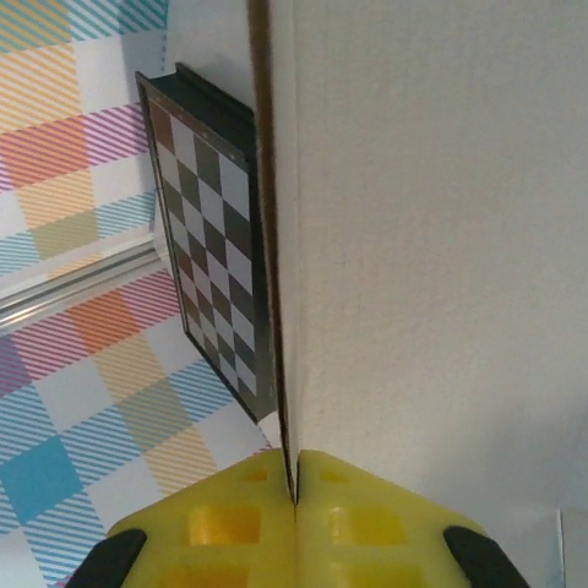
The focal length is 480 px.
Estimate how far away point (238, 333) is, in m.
0.49
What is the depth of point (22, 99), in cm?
44.8
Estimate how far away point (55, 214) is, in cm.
62.2
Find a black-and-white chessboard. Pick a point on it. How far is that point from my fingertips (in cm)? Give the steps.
Where the fingertips would meet: at (293, 477), depth ~ 9.3 cm
Black-and-white chessboard: at (202, 143), depth ~ 37.7 cm
Forward = object depth - fingertip depth = 37.7 - 9.3 = 28.4 cm
Right of the fingertips ~ -6.7 cm
Down from the fingertips ~ -15.4 cm
Straight-line distance = sqrt(forward**2 + right**2 + down**2) = sqrt(28.4**2 + (-6.7)**2 + (-15.4)**2) = 33.0 cm
